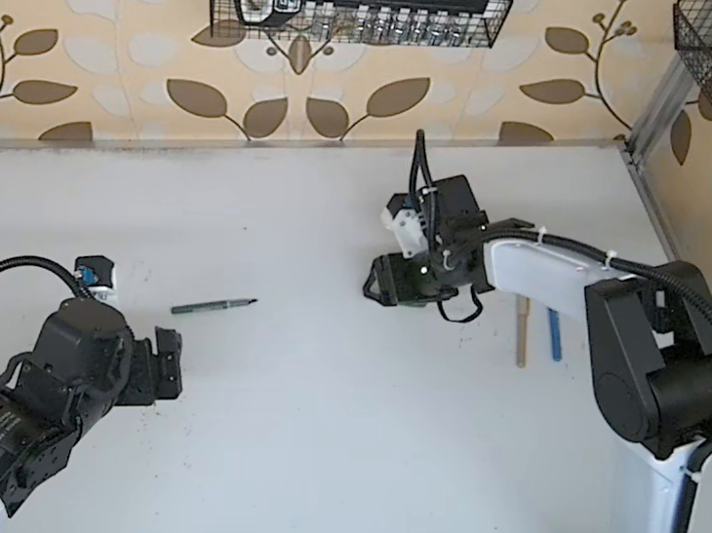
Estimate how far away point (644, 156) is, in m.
1.246
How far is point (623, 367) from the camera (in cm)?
54.3
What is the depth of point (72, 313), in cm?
57.3
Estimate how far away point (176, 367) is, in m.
0.696
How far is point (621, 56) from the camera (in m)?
1.113
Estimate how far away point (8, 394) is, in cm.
57.7
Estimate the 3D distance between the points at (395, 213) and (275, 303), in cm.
21.6
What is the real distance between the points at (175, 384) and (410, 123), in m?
0.706
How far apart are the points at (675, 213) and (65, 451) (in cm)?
106.4
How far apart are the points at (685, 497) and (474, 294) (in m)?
0.319
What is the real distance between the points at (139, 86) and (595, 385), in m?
0.823
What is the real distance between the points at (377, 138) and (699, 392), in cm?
77.2
